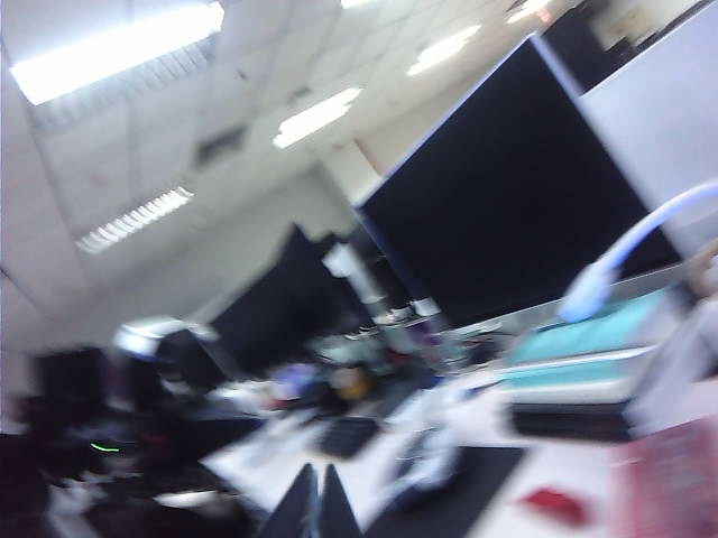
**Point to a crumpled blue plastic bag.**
I can't tell, because I don't see any crumpled blue plastic bag.

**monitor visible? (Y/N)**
Y.

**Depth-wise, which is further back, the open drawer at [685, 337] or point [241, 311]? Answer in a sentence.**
The camera can't see the open drawer from here.

